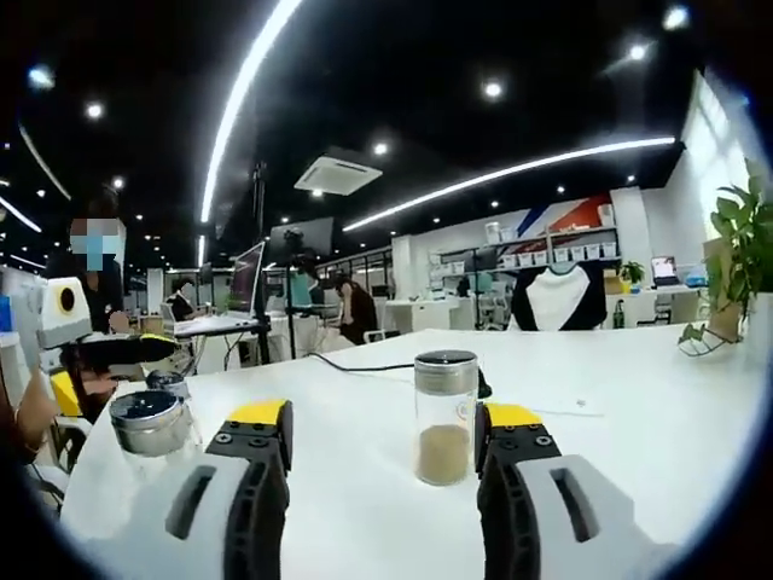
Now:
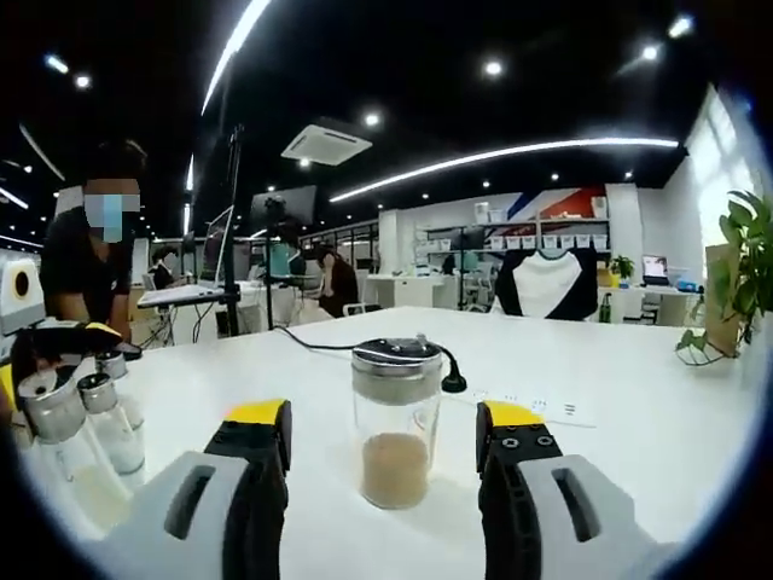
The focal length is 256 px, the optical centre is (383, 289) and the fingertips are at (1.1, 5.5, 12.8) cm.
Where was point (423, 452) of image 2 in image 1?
[466, 437]
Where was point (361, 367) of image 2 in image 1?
[421, 368]
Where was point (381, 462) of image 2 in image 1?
[434, 447]
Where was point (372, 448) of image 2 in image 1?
[427, 438]
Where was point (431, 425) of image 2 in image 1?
[470, 415]
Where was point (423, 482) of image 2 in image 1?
[465, 464]
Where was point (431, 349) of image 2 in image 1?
[468, 354]
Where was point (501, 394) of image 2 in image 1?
[513, 400]
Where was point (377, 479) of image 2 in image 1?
[431, 461]
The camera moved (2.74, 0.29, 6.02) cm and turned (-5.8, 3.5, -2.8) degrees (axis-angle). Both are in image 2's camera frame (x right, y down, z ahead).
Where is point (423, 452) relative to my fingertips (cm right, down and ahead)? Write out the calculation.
Same point in image 1: (466, 437)
Lens distortion: large, but it has little effect on this depth
Corrected for the turn = (466, 437) rotated by (5.8, -3.5, 2.8) degrees = (439, 405)
Parallax in y = 405 − 452 = -47 px
Pixels from centre = 405 − 289 = 116 px
Depth = (focal length × move down − pixels from centre × move ahead) ÷ parallax = (256 × 0.29 − 116 × 6.02) ÷ (-47) = (74.24 − 698.32) ÷ (-47) = -624.08 ÷ (-47) = 13.3 cm
Right of the camera ≈ 2.5 cm
Down from the camera ≈ 10.0 cm
Offset = (right, down, depth) − fingertips = (2.5, 10.0, 13.3) − (1.1, 5.5, 12.8) = (1.4, 4.5, 0.5) cm
Would the fingertips close on that exact spot? no
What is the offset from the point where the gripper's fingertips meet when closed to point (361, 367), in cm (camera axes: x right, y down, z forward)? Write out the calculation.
Same point in image 1: (421, 368)
Lens distortion: too large to triangulate
Depth by eye ≈ 13.5 cm
Right of the camera ≈ -1.2 cm
Down from the camera ≈ 4.3 cm
Offset = (right, down, depth) − fingertips = (-1.2, 4.3, 13.5) − (1.1, 5.5, 12.8) = (-2.3, -1.2, 0.7) cm
Would the fingertips close on that exact spot? maybe
